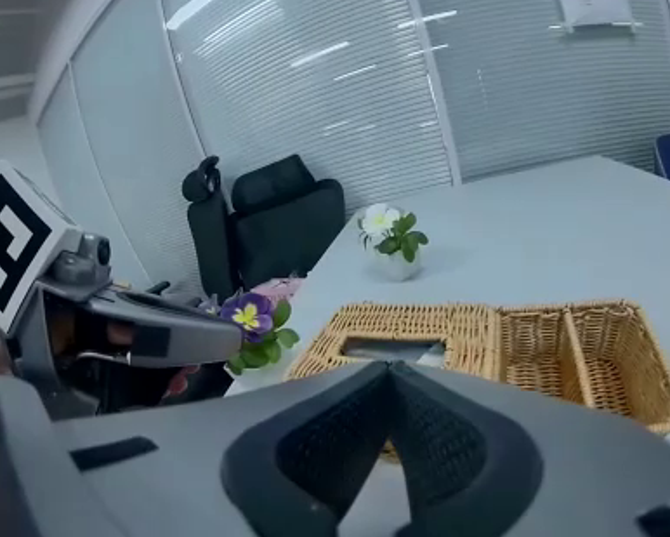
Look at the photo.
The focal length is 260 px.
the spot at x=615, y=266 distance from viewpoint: 10 in
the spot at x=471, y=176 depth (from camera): 34 in
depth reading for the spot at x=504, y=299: 13 in
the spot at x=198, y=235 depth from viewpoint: 47 in
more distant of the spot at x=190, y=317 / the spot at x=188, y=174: the spot at x=188, y=174
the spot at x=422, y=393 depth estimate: 3 in
